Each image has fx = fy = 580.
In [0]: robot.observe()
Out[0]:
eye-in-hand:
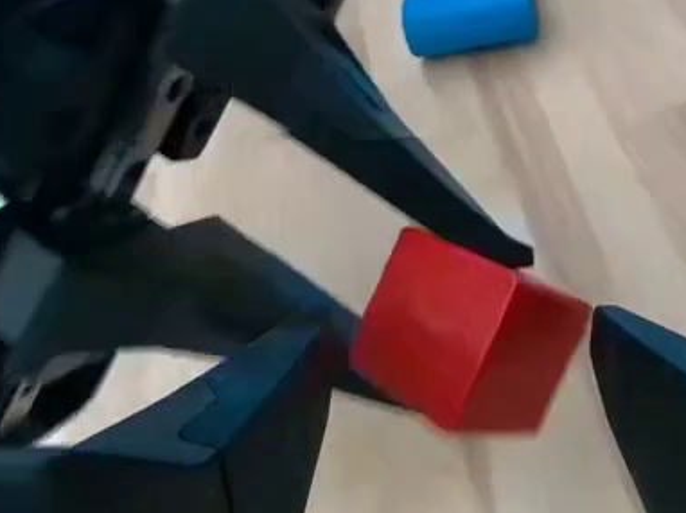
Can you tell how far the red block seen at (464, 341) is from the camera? 9.3 centimetres.
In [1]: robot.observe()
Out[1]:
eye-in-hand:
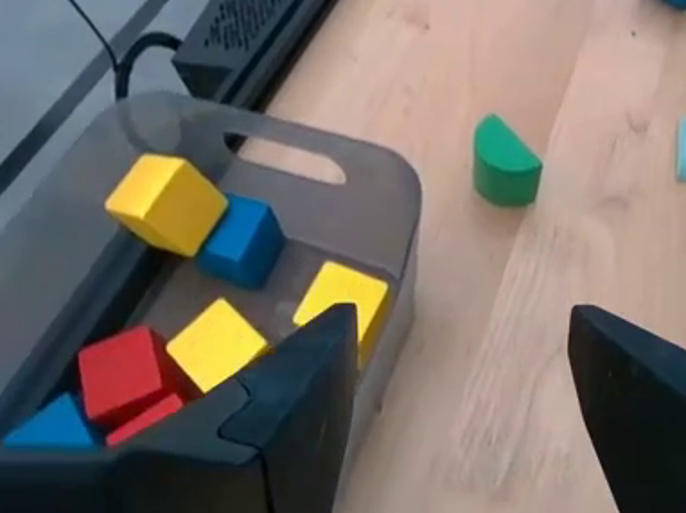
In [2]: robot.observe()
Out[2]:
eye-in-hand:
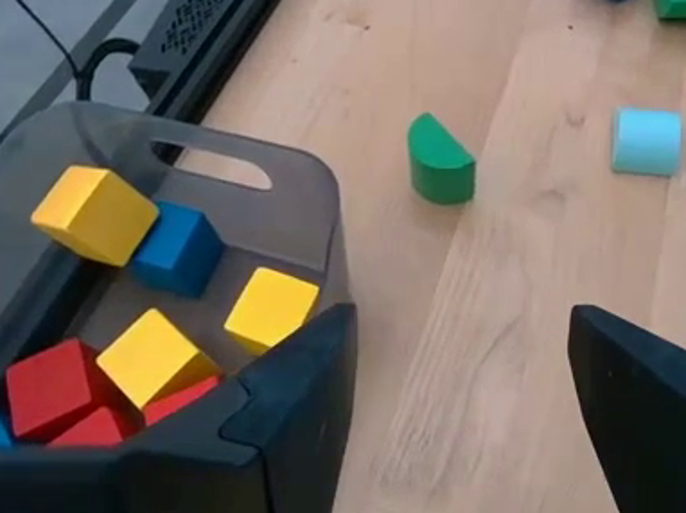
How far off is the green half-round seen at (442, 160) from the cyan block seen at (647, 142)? 10.2 centimetres.
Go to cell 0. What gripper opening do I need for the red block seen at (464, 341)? 3.7 centimetres.
